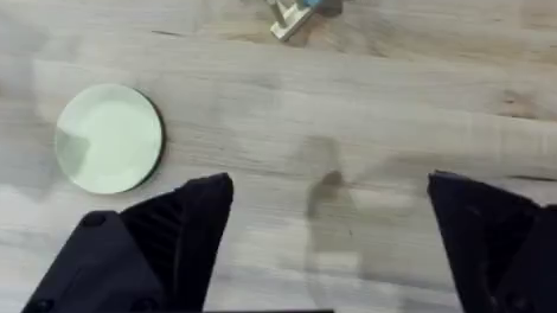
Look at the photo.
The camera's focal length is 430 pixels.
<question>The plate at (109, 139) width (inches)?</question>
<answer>The estimated width of the plate at (109, 139) is 4.8 in.</answer>
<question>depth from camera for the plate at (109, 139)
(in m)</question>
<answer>The plate at (109, 139) sits 0.455 m from the camera.</answer>
